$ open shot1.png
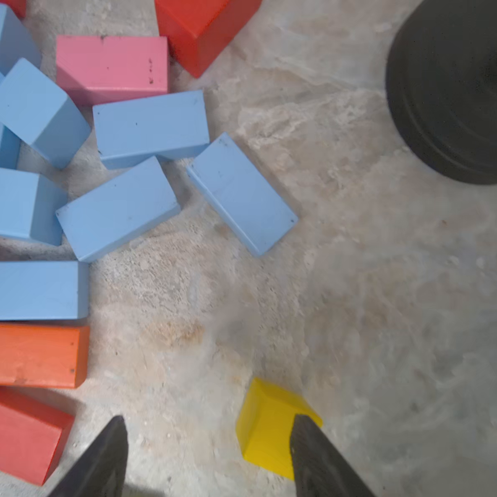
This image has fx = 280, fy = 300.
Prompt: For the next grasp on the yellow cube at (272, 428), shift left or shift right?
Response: right

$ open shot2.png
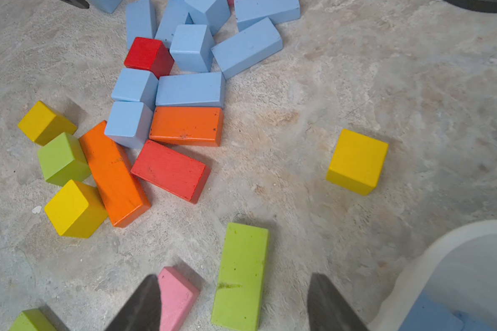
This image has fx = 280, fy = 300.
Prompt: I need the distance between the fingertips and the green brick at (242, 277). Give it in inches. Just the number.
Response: 4.1

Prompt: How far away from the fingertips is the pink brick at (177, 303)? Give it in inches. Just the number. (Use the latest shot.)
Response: 4.8

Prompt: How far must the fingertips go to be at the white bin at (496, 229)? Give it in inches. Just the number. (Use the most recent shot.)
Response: 4.8

